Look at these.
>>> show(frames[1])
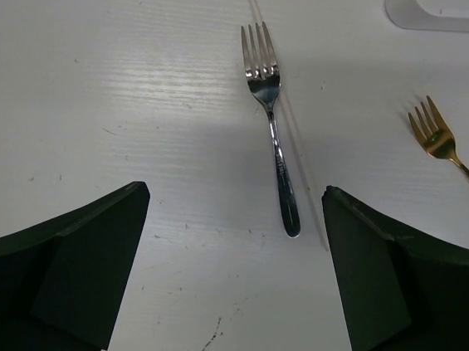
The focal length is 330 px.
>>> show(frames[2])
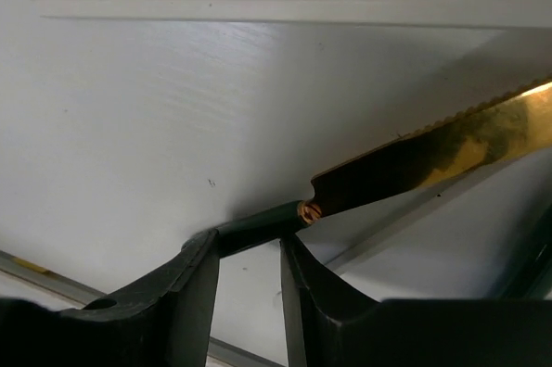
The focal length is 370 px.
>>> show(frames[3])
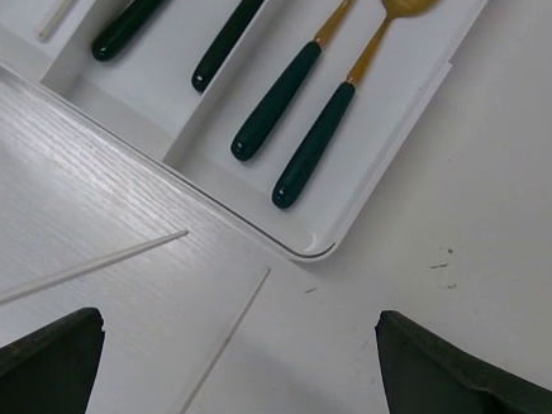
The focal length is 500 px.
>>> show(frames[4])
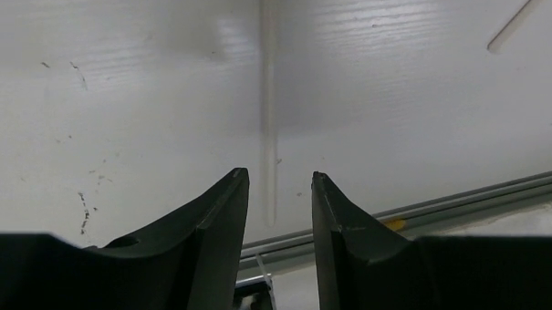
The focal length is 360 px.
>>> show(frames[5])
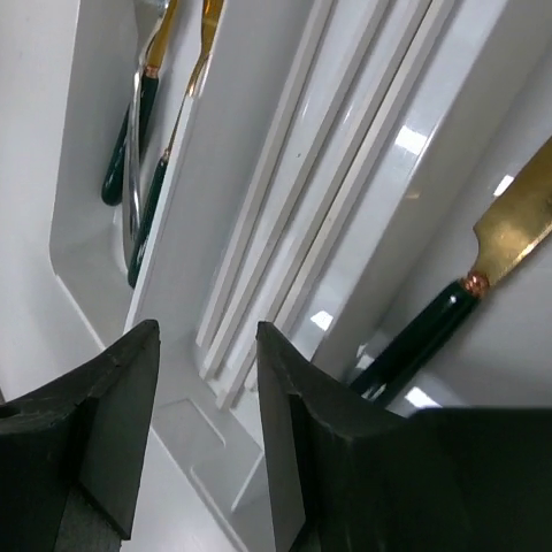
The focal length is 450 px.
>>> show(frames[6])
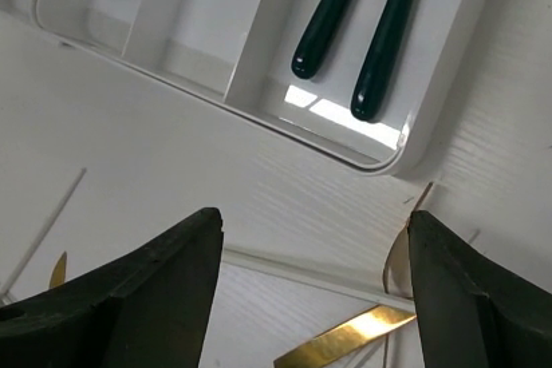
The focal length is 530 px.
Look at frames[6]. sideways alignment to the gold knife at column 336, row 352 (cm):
0.8 to the right
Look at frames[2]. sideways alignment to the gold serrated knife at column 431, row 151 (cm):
4.9 to the right
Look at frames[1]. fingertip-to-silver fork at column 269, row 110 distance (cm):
11.0
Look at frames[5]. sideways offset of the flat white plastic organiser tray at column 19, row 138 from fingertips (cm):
18.3 to the left
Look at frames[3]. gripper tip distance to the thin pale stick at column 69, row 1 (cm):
25.5
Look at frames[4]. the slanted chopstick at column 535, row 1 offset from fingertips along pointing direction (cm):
10.4
